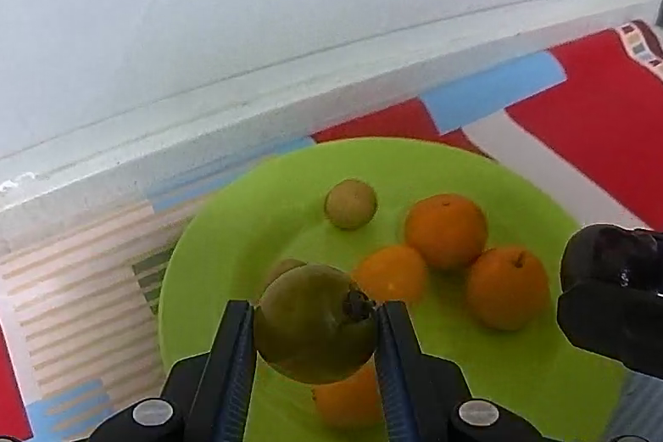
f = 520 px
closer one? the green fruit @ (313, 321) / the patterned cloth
The green fruit

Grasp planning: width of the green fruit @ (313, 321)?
27 mm

